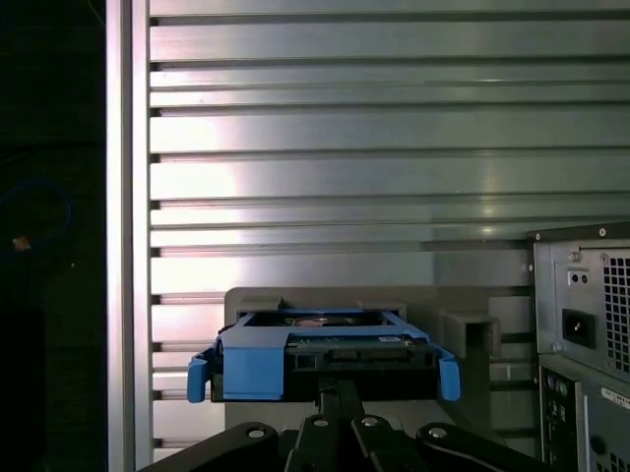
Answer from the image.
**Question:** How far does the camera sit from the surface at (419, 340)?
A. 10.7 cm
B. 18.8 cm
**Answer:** B

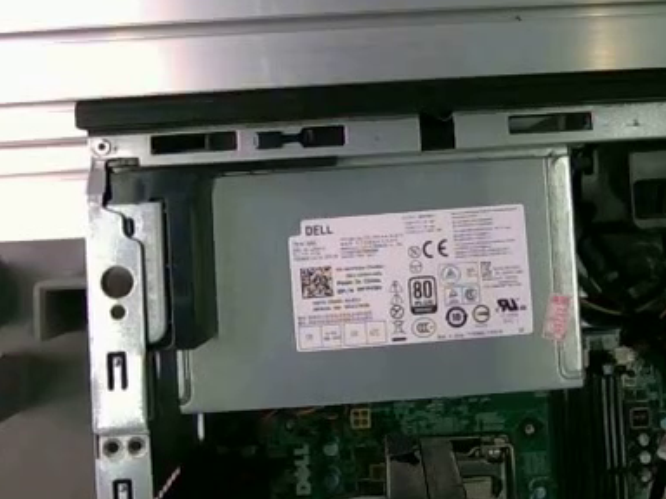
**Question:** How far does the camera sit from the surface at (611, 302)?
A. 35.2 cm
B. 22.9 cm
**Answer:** A

